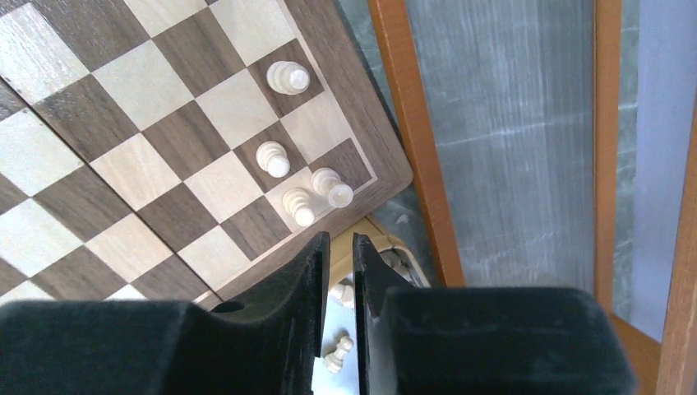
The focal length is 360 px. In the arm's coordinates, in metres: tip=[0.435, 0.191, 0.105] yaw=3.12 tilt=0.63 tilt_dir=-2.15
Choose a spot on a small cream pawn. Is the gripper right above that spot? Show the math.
Small cream pawn: pixel (327, 185)
Spot straight below the gripper: (307, 195)
Gap right in the image ≈ 0.011 m
Gap up in the image ≈ 0.005 m
Image right, in the arm's axes = (cos(yaw), sin(yaw)) = (cos(3.12), sin(3.12)) = (-1.000, 0.022)
Image up, in the arm's axes = (-sin(yaw), cos(yaw)) = (-0.022, -1.000)
Move = gap right × image right + gap up × image up = 0.011 × (-1.000, 0.022) + 0.005 × (-0.022, -1.000) = (-0.011, -0.005) m
Goal = tip + move = (0.435, 0.191) + (-0.011, -0.005) = (0.424, 0.186) m
Length of the move = √((-0.011)² + (-0.005)²) = 0.012 m
Lined up (within 0.02 m)? 0.012 < 0.02, so yes
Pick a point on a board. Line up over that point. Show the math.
Board: pixel (144, 216)
Spot straight below the gripper: (307, 195)
Gap right in the image ≈ -0.085 m
Gap up in the image ≈ -0.005 m
Image right, in the arm's axes = (cos(yaw), sin(yaw)) = (cos(3.12), sin(3.12)) = (-1.000, 0.022)
Image up, in the arm's axes = (-sin(yaw), cos(yaw)) = (-0.022, -1.000)
Move = gap right × image right + gap up × image up = -0.085 × (-1.000, 0.022) + (-0.005) × (-0.022, -1.000) = (0.085, 0.003) m
Goal = tip + move = (0.435, 0.191) + (0.085, 0.003) = (0.520, 0.194) m
Length of the move = √(0.085² + 0.003²) = 0.085 m
Lined up before the move (within 0.02 m)? 0.085 ≥ 0.02, so no
